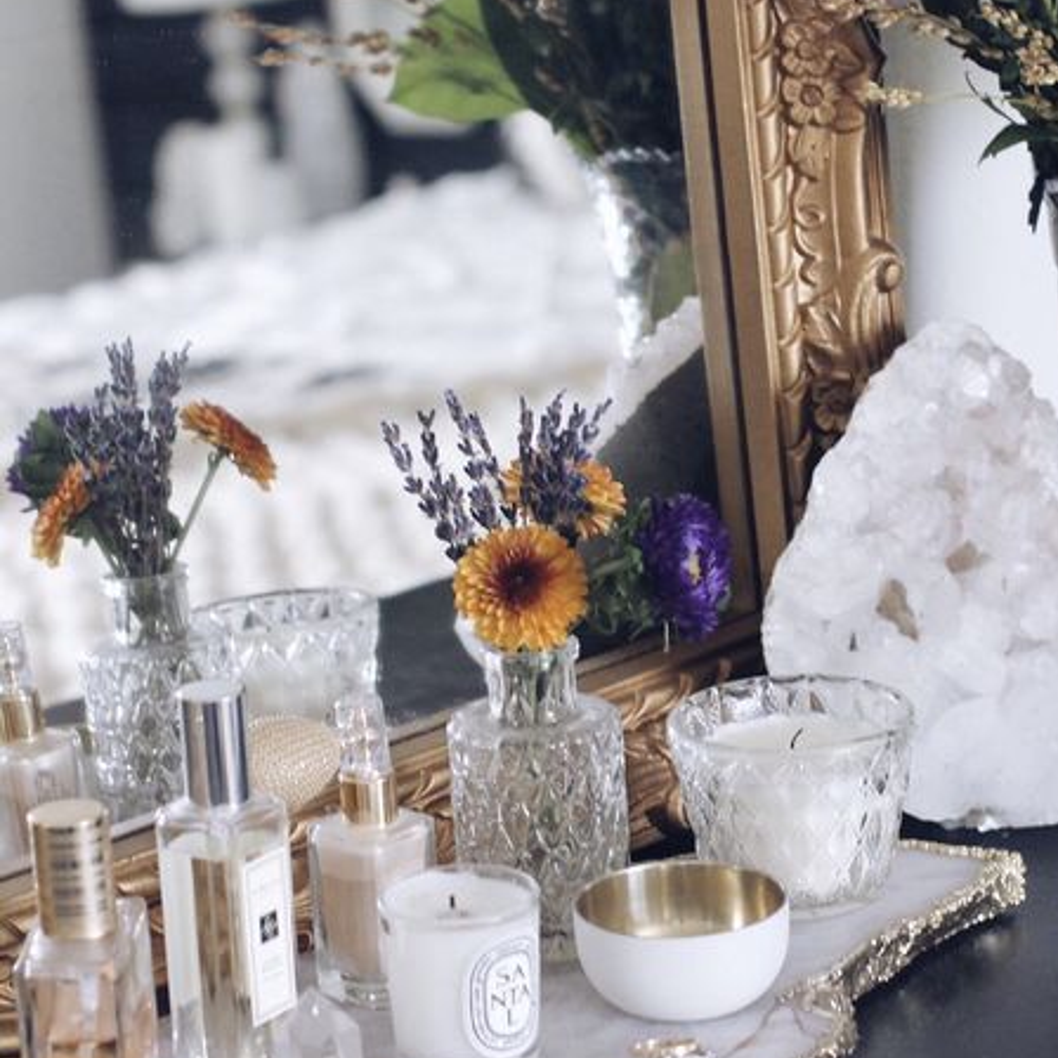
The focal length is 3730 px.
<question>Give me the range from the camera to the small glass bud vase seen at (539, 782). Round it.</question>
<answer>~112 cm</answer>
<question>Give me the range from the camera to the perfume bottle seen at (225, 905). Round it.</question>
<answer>~102 cm</answer>
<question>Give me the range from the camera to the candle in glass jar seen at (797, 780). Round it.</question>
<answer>~112 cm</answer>
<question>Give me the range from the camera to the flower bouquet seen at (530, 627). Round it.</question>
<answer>~109 cm</answer>
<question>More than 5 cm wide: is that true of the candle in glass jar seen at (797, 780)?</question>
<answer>Yes</answer>
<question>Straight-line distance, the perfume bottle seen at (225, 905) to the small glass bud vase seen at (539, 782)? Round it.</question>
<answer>~13 cm</answer>
